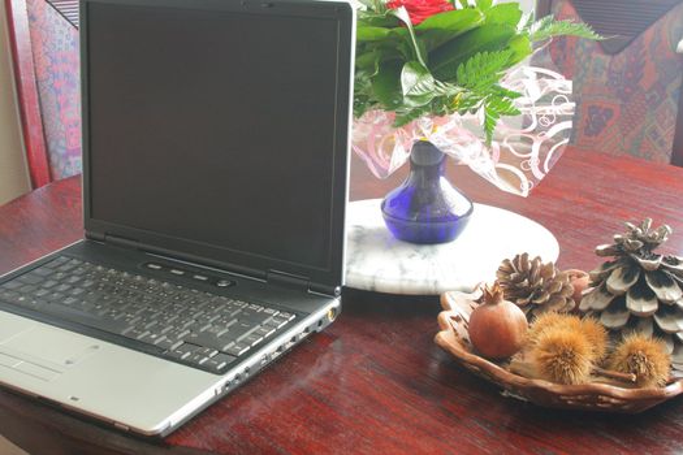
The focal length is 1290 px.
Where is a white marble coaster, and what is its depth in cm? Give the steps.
Pixel: (437, 259)
Endpoints: (346, 259), (557, 243)
Span in pixels = √((557 − 346)² + (259 − 243)²) = 212 px
Real span ≈ 22.6 cm
Distance from the camera = focal length × real span ÷ span in pixels = 1290 × 22.6 ÷ 212 = 137.5 cm
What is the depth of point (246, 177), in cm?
131.2
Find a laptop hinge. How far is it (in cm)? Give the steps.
Pixel: (299, 284)
Endpoints: (266, 274), (340, 293)
Span in pixels = √((340 − 266)² + (293 − 274)²) = 76 px
Real span ≈ 7.6 cm
Distance from the camera = focal length × real span ÷ span in pixels = 1290 × 7.6 ÷ 76 = 129.0 cm
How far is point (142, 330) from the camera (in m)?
1.211
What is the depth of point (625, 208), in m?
1.591
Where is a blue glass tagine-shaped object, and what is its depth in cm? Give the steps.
Pixel: (426, 200)
Endpoints: (426, 141), (427, 243)
Span in pixels = √((427 − 426)² + (243 − 141)²) = 102 px
Real span ≈ 11.2 cm
Distance from the camera = focal length × real span ÷ span in pixels = 1290 × 11.2 ÷ 102 = 141.6 cm
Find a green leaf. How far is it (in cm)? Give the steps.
Pixel: (468, 48)
Endpoints: (429, 68), (513, 27)
Span in pixels = √((513 − 429)² + (68 − 27)²) = 93 px
Real span ≈ 9.5 cm
Distance from the camera = focal length × real span ÷ span in pixels = 1290 × 9.5 ÷ 93 = 131.8 cm
